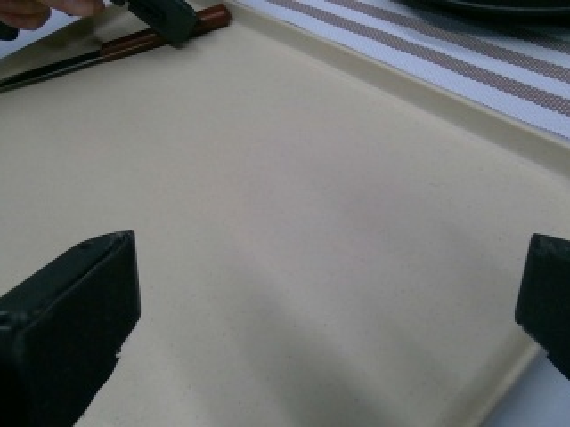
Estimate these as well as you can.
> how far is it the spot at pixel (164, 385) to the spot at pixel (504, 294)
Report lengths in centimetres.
12.6 cm
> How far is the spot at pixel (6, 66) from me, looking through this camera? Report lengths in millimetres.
299 mm
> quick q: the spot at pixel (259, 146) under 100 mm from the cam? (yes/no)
no
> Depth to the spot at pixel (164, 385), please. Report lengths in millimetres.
141 mm
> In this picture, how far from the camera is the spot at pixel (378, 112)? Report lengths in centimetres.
20.0 cm
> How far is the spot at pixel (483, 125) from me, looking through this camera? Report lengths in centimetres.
17.4 cm
